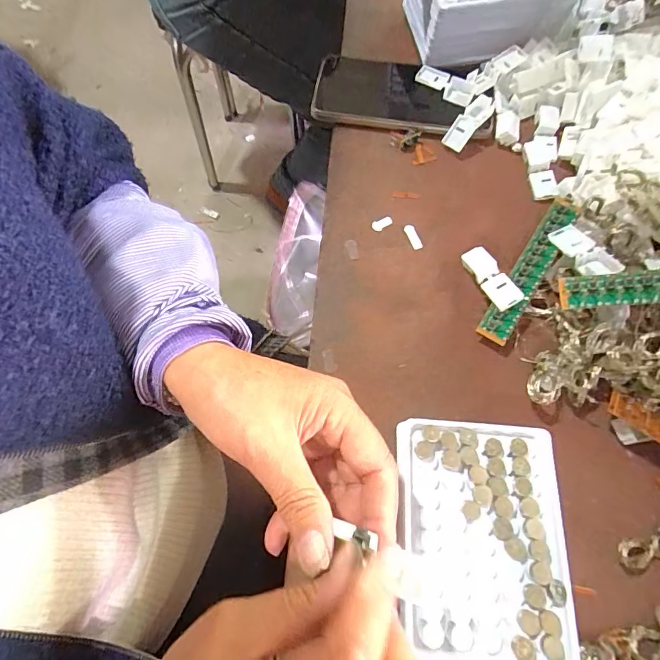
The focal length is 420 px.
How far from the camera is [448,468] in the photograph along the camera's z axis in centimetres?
27.5

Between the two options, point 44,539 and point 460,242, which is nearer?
point 44,539

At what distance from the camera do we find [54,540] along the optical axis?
0.732 ft

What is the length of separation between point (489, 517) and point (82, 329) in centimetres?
25.9

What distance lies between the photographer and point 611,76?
37.9 cm

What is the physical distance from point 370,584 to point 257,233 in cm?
116.1

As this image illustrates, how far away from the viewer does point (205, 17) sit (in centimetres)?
68.7

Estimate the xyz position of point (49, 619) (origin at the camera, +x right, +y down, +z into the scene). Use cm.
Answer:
(-14.5, 14.9, 21.5)

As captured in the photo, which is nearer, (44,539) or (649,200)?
(44,539)

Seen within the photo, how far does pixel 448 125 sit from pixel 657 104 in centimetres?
15.6

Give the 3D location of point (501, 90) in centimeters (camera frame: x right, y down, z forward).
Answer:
(16.4, -23.2, 40.4)

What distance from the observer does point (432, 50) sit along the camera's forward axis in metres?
0.400

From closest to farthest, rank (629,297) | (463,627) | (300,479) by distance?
1. (300,479)
2. (463,627)
3. (629,297)

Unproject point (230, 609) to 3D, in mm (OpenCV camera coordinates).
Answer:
(-42, 117, 178)

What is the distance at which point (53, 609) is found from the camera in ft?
0.712

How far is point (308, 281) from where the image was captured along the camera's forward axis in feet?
2.981

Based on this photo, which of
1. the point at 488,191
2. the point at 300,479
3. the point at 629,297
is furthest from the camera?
the point at 488,191

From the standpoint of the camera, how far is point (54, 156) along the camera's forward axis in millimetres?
260

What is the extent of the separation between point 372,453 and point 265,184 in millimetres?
1163

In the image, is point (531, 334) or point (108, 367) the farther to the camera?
point (531, 334)

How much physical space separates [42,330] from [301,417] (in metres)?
0.131

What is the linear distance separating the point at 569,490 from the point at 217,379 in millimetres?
251

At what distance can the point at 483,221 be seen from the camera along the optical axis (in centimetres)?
36.7
